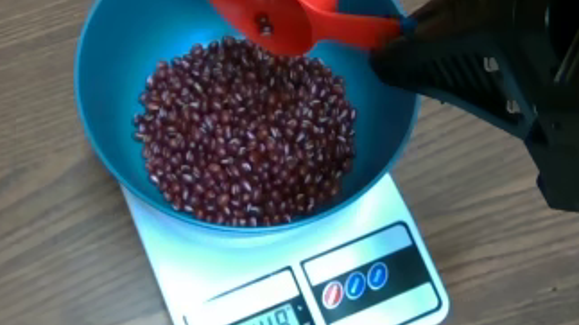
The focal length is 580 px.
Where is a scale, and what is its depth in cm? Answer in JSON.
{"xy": [294, 300], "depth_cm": 33.2}
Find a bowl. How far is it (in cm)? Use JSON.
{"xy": [151, 17], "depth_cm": 32.4}
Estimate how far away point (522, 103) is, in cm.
18.3
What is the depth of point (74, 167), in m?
0.376
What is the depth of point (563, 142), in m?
0.155
